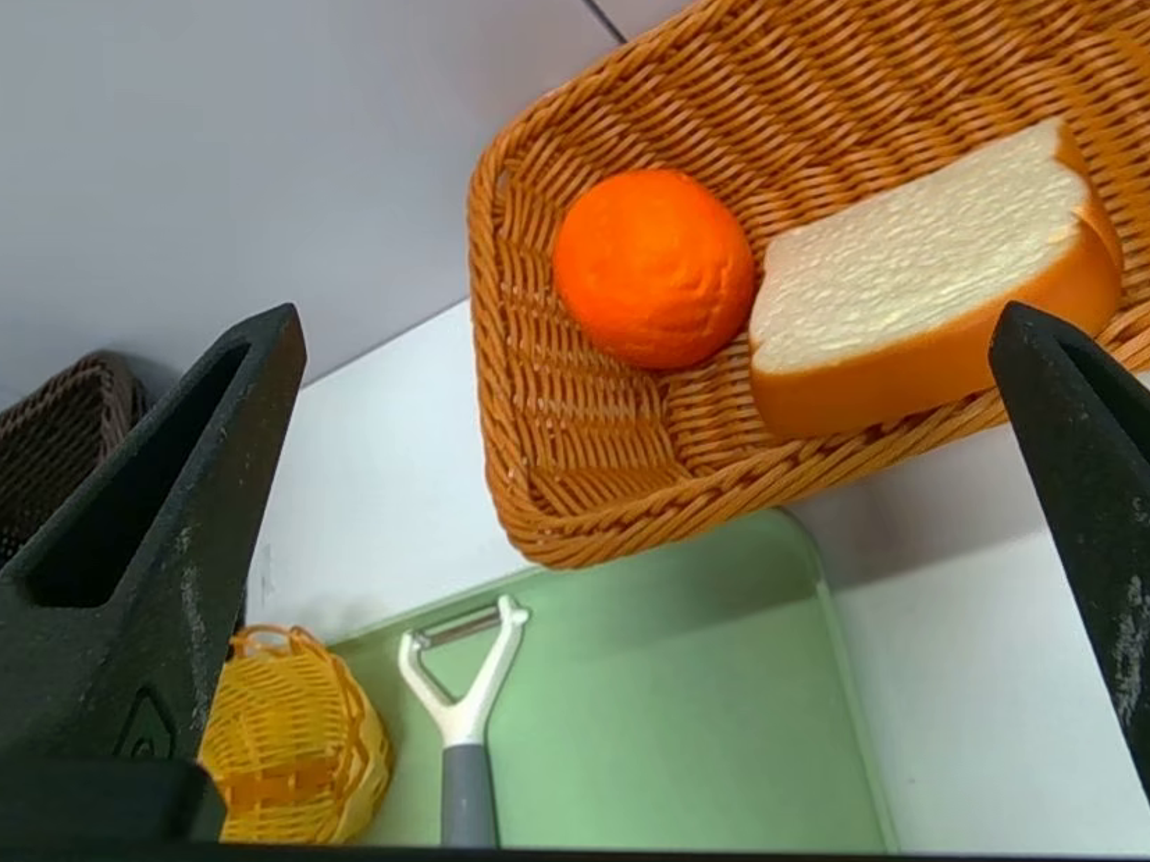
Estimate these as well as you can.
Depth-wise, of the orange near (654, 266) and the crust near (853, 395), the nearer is the crust.
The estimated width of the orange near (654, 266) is 7 centimetres.
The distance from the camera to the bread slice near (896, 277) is 26 centimetres.
